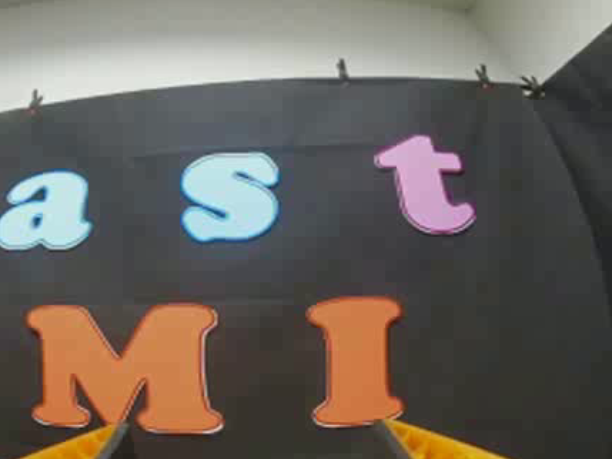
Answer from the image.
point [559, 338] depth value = 84.2 centimeters
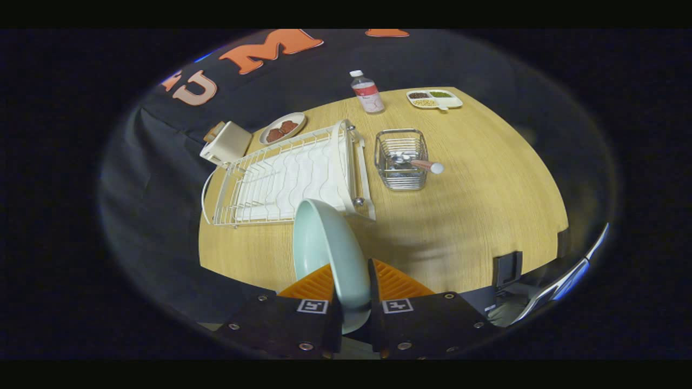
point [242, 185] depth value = 54.0 centimeters
